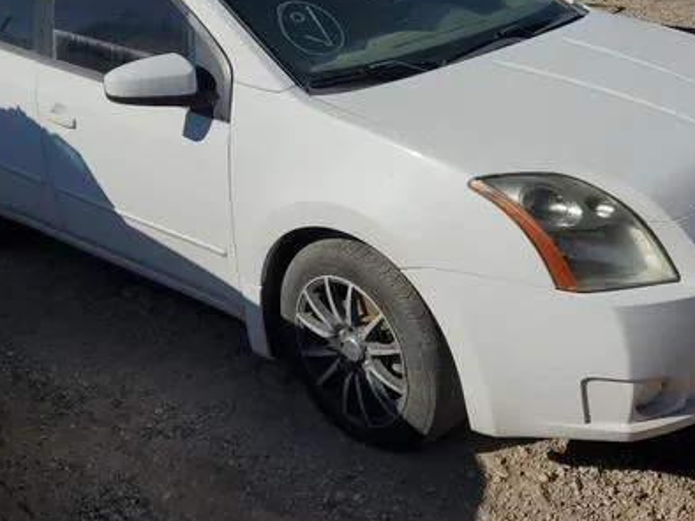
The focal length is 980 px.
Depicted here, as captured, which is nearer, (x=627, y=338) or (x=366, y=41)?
(x=627, y=338)

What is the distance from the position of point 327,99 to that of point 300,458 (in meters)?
1.18

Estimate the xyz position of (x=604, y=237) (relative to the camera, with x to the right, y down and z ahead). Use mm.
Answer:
(687, -61, 2593)

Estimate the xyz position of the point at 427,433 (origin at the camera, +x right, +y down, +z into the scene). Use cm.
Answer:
(25, 53, 301)

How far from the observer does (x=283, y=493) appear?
3.13m

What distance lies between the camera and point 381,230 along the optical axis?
2.79 metres

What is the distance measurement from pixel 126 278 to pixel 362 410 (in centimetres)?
187

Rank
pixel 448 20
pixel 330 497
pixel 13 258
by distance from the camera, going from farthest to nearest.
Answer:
pixel 13 258 > pixel 448 20 > pixel 330 497

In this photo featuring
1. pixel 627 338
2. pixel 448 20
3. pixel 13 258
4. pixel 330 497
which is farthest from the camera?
pixel 13 258

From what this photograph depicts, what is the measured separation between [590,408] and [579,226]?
501mm

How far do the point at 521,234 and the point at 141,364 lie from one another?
1936 mm

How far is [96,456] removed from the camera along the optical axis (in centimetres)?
342

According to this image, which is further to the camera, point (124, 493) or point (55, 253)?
point (55, 253)

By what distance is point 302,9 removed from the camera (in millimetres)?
3430

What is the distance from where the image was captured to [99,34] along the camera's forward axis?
12.4ft

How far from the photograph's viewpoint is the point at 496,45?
347 centimetres

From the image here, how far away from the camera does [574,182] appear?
2.64 metres

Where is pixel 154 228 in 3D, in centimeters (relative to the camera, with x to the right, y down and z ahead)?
(-72, -12, 368)

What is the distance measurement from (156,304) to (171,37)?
138 centimetres

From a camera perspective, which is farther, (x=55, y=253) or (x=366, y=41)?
(x=55, y=253)

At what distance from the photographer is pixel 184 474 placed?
10.8ft

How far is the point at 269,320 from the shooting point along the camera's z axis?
3383 mm

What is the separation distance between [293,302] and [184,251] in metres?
0.59
